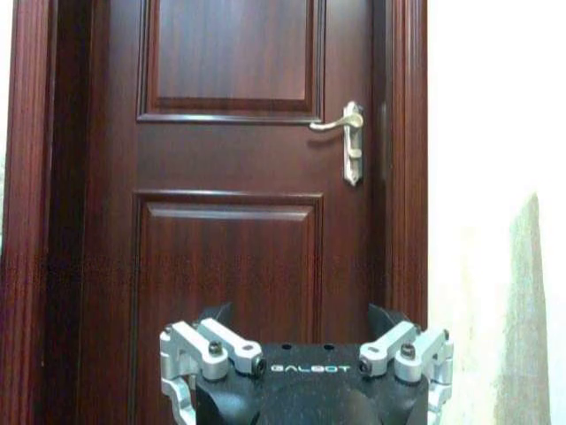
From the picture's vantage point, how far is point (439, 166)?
0.567 metres

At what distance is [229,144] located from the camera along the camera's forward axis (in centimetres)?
67.2

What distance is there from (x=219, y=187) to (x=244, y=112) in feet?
0.468

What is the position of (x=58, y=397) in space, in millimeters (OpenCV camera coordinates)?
(-485, 295, 602)

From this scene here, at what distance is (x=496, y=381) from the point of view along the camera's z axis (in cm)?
54.5

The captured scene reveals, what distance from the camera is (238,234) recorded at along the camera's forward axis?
0.663 m

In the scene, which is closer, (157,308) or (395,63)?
(395,63)

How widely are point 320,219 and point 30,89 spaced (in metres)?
0.623

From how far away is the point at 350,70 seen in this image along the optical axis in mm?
677

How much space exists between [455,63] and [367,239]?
0.321 meters

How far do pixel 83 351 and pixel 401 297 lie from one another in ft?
2.297

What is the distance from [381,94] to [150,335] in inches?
25.69

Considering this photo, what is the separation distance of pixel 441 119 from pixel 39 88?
0.801 metres

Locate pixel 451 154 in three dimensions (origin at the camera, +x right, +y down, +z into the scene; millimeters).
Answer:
(322, -85, 568)

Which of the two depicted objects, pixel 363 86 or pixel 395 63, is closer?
pixel 395 63

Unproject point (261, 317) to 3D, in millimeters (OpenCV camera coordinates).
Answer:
(-61, 180, 658)

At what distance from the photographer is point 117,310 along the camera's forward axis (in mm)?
657

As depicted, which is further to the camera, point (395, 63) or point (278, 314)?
point (278, 314)

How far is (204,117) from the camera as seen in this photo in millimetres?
676

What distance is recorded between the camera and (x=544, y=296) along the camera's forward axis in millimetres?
552

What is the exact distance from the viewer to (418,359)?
0.125 meters
